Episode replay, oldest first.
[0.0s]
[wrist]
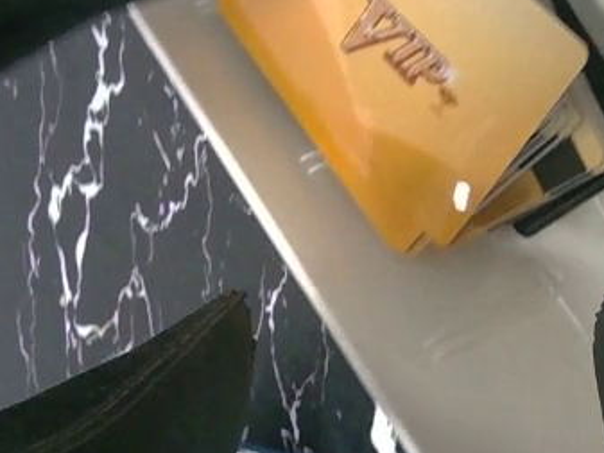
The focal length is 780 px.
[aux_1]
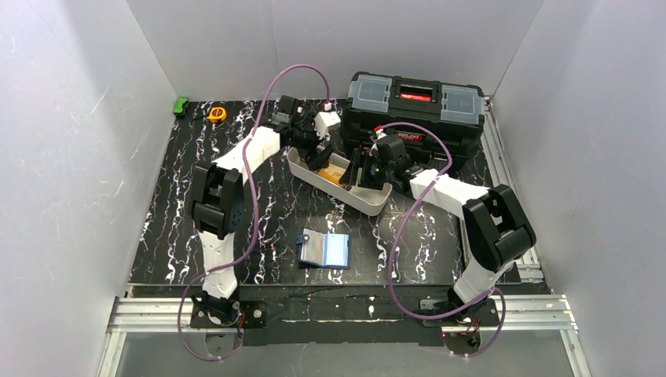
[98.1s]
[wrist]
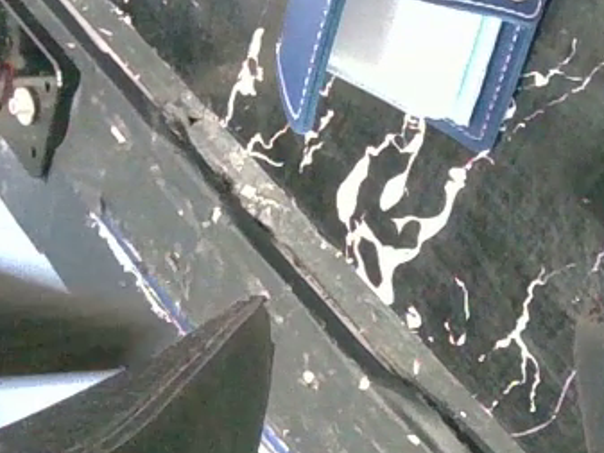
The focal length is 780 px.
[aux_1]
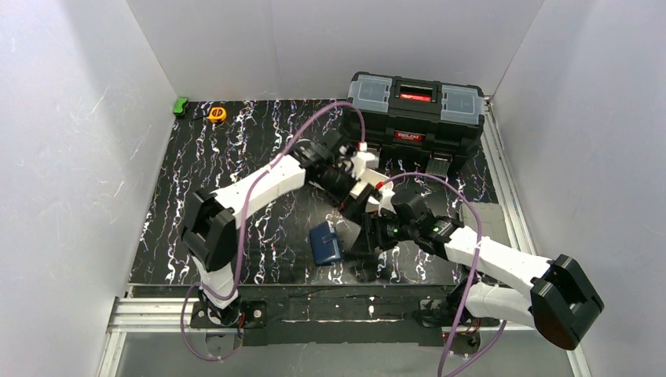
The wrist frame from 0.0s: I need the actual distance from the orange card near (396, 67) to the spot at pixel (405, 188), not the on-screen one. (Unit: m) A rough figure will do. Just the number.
0.03
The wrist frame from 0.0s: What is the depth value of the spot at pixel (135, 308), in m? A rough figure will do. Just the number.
0.38
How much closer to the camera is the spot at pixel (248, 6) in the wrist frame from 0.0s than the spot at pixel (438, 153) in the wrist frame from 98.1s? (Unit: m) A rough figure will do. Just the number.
0.04
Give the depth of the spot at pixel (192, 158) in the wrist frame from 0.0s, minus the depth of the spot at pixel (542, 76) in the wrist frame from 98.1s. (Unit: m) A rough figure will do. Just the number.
0.12
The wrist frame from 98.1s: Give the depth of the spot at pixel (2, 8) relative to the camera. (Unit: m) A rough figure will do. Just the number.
0.42
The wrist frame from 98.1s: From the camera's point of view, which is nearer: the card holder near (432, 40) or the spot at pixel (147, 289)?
card holder near (432, 40)
